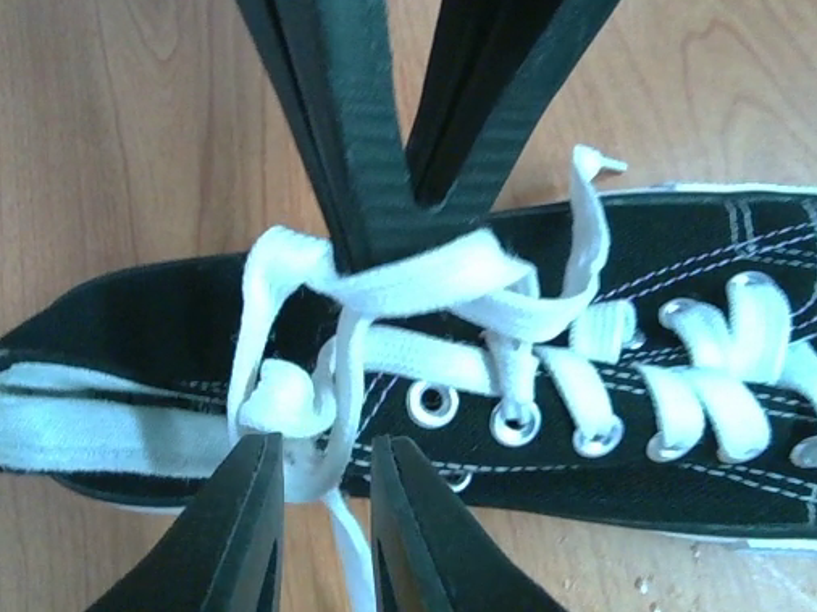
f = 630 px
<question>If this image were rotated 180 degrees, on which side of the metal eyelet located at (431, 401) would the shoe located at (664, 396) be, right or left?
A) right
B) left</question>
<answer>B</answer>
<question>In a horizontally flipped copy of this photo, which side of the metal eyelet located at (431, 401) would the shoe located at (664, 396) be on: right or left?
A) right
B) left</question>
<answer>B</answer>
